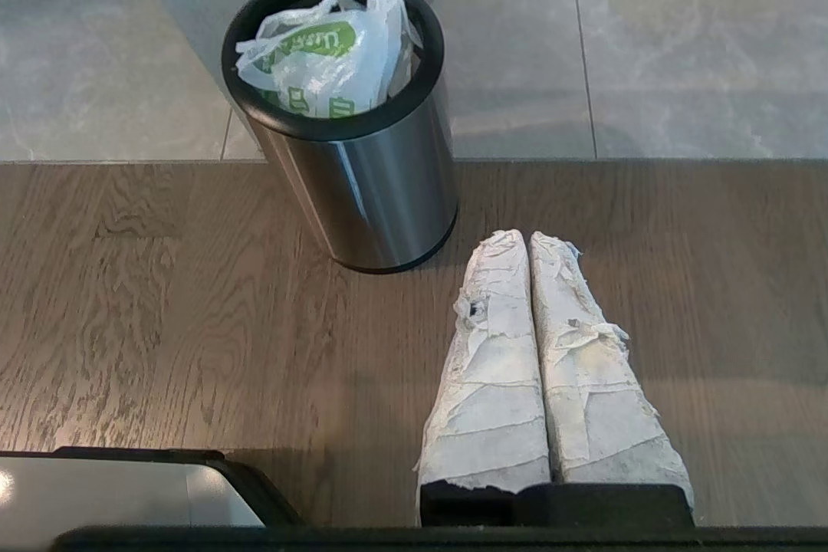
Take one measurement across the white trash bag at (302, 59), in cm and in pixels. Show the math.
True size ~ 15.2 cm
Edge pixels: (238, 59), (409, 59)
Apparent size = 409 - 238 = 171 px
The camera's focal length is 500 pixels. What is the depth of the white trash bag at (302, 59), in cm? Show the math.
Distance = focal length * true size / apparent size = 500 * 15.2 / 171 = 44.4 cm
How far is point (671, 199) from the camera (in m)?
0.792
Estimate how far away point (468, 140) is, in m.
0.818
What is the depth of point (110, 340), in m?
0.689
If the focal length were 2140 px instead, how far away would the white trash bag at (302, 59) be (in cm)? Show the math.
Distance = focal length * true size / apparent size = 2140 * 15.2 / 171 = 190.2 cm
